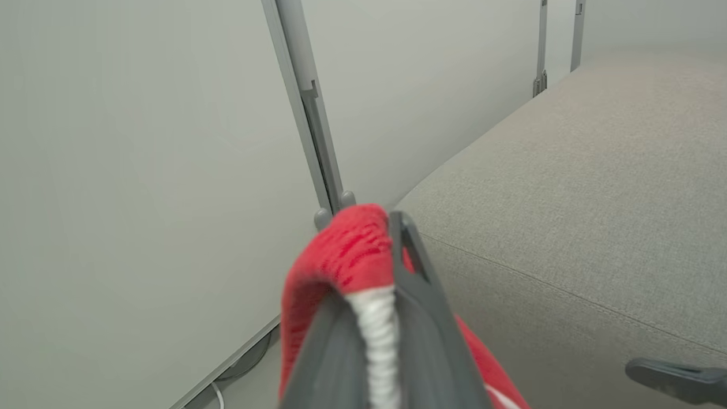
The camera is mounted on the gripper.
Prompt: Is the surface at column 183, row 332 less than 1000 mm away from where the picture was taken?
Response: Yep

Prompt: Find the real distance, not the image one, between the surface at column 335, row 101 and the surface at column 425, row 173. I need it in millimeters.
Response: 407 mm

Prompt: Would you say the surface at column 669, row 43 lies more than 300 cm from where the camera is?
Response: Nope

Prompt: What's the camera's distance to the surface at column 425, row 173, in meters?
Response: 1.103 m

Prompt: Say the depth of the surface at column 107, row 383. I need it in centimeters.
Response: 61.1 cm

